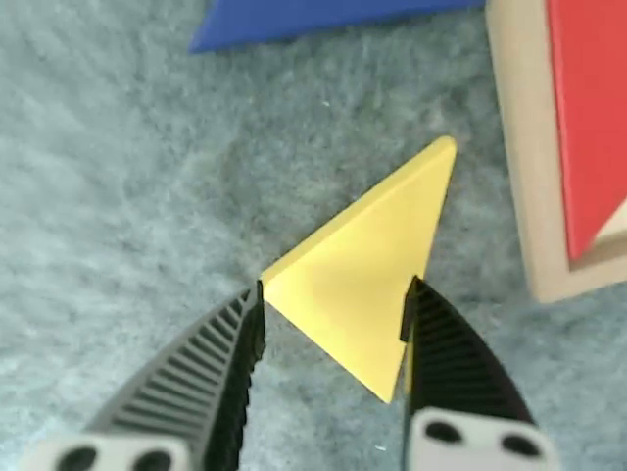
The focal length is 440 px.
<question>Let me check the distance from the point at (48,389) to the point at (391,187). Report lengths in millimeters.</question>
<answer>141 mm.</answer>
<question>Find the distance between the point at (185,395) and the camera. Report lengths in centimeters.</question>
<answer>8.6 cm.</answer>
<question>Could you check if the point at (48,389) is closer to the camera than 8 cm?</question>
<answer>No.</answer>
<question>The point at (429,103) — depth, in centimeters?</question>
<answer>11.8 cm.</answer>
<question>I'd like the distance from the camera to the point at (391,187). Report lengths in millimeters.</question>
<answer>123 mm.</answer>
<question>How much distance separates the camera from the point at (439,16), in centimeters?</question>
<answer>10.9 cm.</answer>
